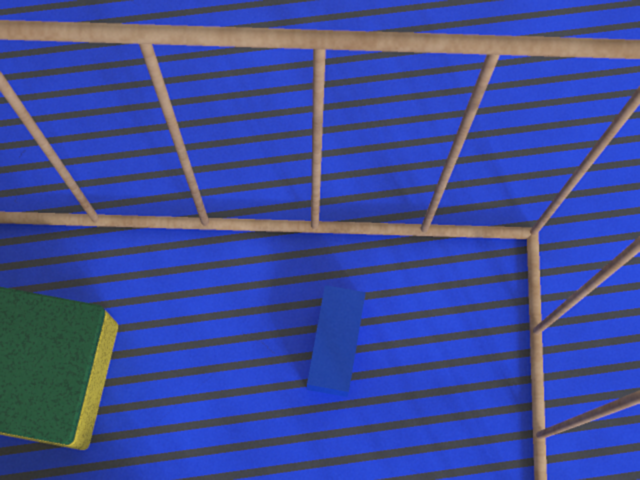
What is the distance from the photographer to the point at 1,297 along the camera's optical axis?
41.2 centimetres

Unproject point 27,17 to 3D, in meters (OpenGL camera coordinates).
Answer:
(-0.143, 0.109, -0.487)

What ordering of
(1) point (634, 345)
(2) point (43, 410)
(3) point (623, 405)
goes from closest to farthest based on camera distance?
(3) point (623, 405)
(2) point (43, 410)
(1) point (634, 345)

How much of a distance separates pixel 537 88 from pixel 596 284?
158 mm

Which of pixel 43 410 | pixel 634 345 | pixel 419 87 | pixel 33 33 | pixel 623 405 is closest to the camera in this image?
pixel 33 33

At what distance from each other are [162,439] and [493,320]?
0.156 m

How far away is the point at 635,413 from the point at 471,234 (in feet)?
0.349

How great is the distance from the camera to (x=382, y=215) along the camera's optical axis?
0.461 metres

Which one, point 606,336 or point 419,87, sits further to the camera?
point 419,87

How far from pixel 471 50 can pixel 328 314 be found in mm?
178

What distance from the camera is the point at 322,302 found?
43.2 cm

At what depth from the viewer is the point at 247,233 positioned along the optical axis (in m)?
0.458

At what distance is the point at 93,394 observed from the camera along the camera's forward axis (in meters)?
0.420

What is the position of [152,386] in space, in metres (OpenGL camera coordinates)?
(-0.074, -0.065, -0.438)

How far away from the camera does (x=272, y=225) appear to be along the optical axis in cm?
45.3

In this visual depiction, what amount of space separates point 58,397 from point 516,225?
8.55 inches

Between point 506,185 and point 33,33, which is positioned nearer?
point 33,33

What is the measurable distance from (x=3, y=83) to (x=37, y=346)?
13.4 cm

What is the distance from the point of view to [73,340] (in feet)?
1.337

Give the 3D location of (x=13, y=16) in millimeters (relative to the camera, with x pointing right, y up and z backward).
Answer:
(-150, 109, -487)

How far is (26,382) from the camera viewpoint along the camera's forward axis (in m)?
0.403

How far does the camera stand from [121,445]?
0.431m
